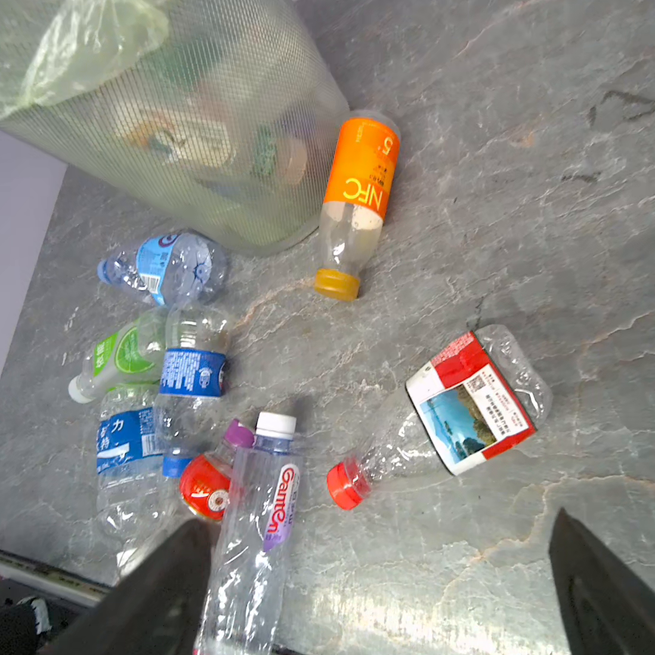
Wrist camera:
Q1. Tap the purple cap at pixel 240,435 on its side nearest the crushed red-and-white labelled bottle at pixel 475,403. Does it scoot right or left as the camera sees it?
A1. Left

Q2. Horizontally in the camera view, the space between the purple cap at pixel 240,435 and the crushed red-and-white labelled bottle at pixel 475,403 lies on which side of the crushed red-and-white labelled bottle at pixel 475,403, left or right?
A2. Left

